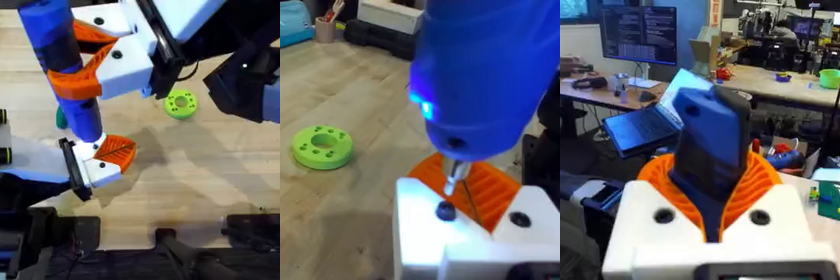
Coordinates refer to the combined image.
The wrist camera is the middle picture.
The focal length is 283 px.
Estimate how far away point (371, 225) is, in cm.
33.6
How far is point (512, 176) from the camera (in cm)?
46.8
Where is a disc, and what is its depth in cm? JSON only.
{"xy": [322, 146], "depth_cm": 43.3}
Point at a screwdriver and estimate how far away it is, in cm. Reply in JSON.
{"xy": [491, 70], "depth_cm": 9.6}
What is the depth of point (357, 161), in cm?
42.6
